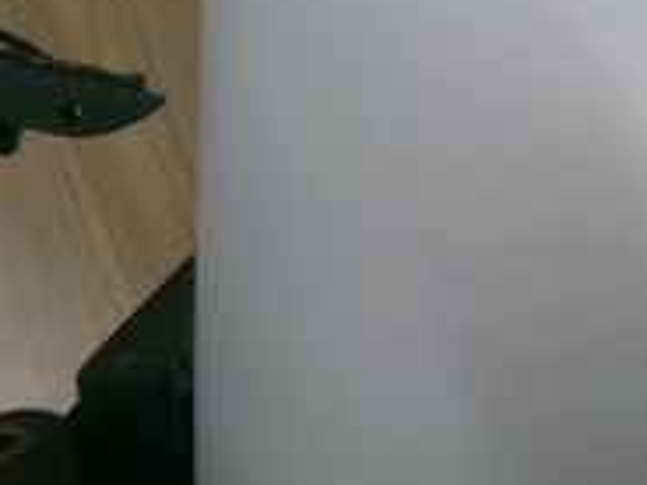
**Depth to pixel (240, 219), please. Roughly is fine.**
~0.07m

**Depth to pixel (392, 300), please. Roughly is fine.**
~0.06m

**Depth to pixel (191, 427), please. Roughly is fine.**
~0.08m

**Depth to pixel (272, 363), please. Roughly is fine.**
~0.07m

**Depth to pixel (518, 117), please. Roughly is fine.**
~0.06m

**Depth to pixel (188, 138), please. Roughly is fine.**
~0.21m

**Give me the depth of pixel (532, 103). Roughly is fine.**
~0.06m

